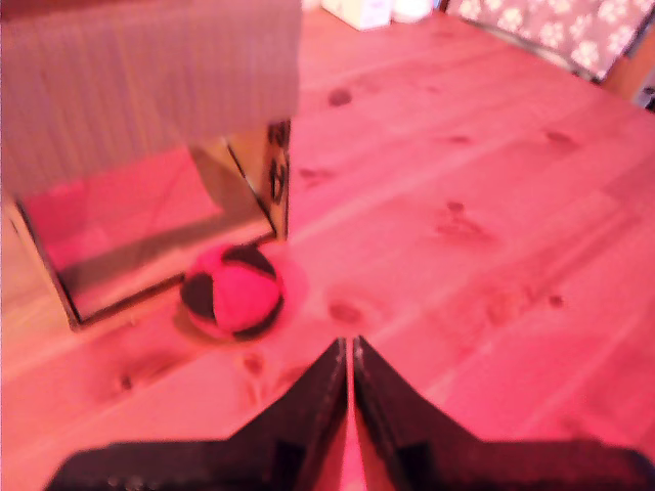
What's the straight distance from the cardboard dice tower at <144, 83> over to the footbag at <232, 292>?
112 millimeters.
Find the depth of the cardboard dice tower at <144, 83>.
199 millimeters.
Which one is deeper in the image, the point at <572, 18> or the point at <252, 360>?
The point at <572, 18>.
Range to the footbag at <232, 292>?
253 millimeters.
For the log: distance between the point at <252, 360> and the point at <377, 357>?
170 millimeters.
what is distance of the point at <556, 219> to the camera
378 millimeters.
